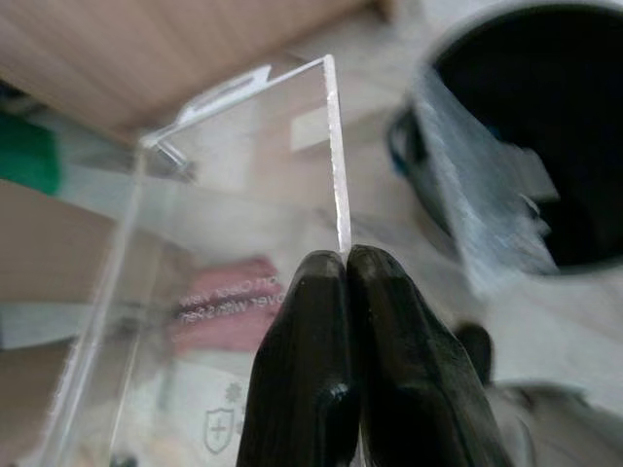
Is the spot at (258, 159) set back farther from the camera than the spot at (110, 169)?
no
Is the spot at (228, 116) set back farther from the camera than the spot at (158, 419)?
yes
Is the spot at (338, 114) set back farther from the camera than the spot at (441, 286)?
no
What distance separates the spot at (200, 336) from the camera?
about 13.6 cm
